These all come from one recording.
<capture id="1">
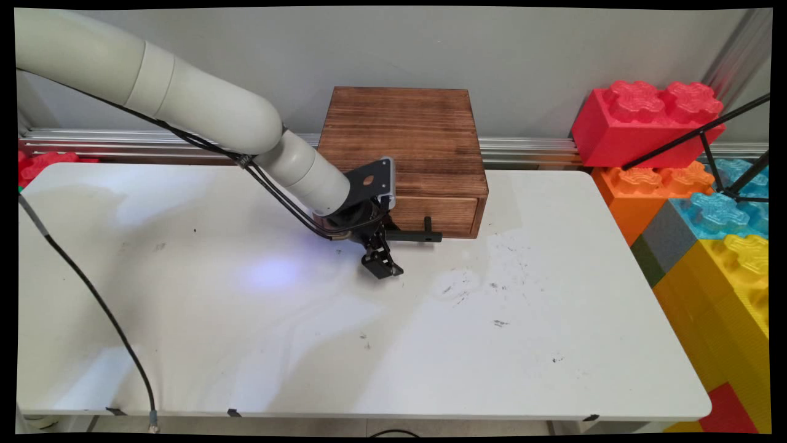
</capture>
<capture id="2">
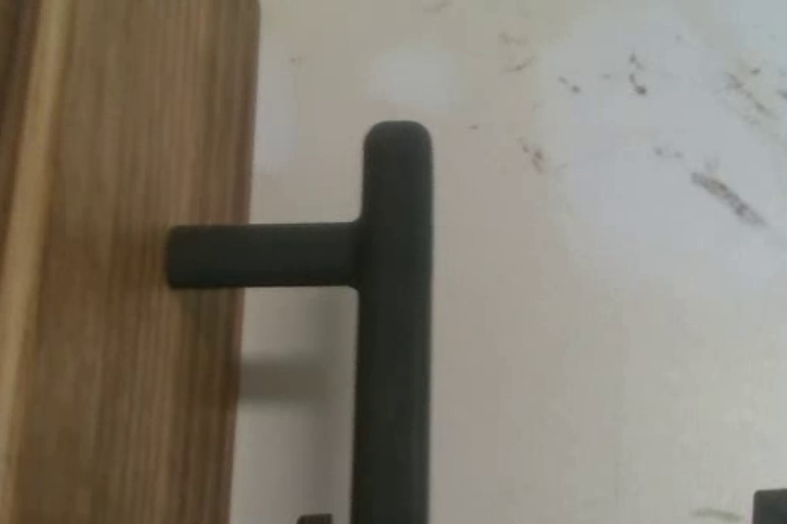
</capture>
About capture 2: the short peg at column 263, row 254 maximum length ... 4.0 cm
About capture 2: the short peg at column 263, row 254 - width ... 1.3 cm
